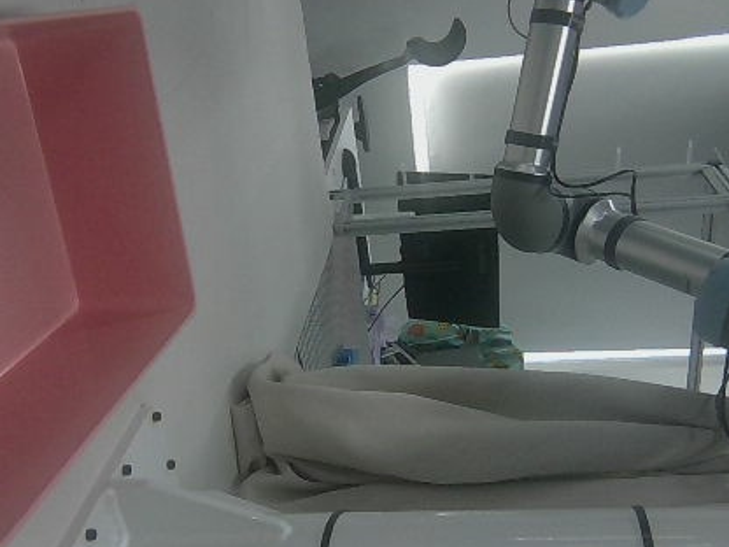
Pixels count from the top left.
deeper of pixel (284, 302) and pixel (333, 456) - Pixel (284, 302).
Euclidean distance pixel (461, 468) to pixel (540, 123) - 56.8 cm.
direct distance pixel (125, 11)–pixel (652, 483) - 84.1 cm.
